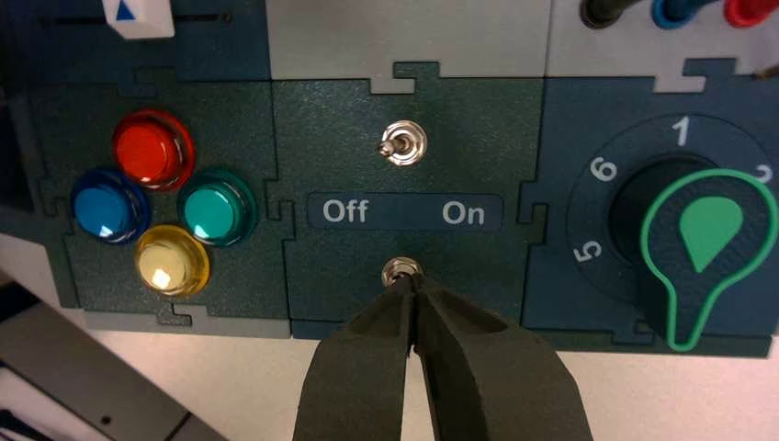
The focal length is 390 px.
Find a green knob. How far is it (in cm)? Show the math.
Pixel: (705, 241)
Edge pixels: (644, 309), (751, 176)
Size in the image = sqrt((751 - 644)^2 + (309 - 176)^2) = 171 px
Physical size: about 5.6 cm
Depth = focal length * physical size / size in the image = 390 * 5.6 / 171 = 12.8 cm
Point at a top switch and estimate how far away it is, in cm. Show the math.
Pixel: (401, 145)
Edge pixels: (383, 132), (425, 153)
Size in the image = sqrt((425 - 383)^2 + (153 - 132)^2) = 47 px
Physical size: about 1.7 cm
Depth = focal length * physical size / size in the image = 390 * 1.7 / 47 = 14.1 cm
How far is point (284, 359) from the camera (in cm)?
19.5
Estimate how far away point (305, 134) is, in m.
0.15
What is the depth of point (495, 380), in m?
0.07
